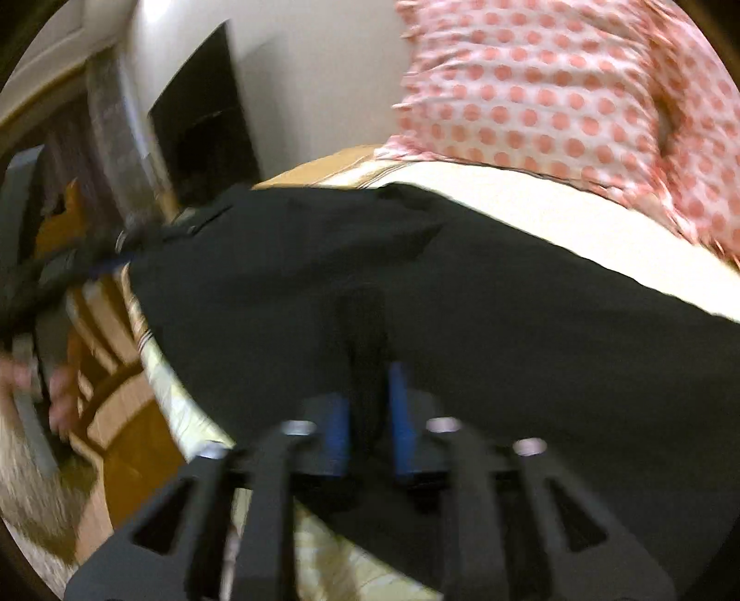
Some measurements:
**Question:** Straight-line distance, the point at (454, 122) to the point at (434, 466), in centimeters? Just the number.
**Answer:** 45.3

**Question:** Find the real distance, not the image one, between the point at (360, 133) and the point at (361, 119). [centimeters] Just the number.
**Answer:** 3.7

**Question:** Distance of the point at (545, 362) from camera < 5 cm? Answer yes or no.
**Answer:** no

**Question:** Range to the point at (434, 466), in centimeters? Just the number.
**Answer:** 6.4

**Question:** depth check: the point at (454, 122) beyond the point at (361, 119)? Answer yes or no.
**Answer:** no

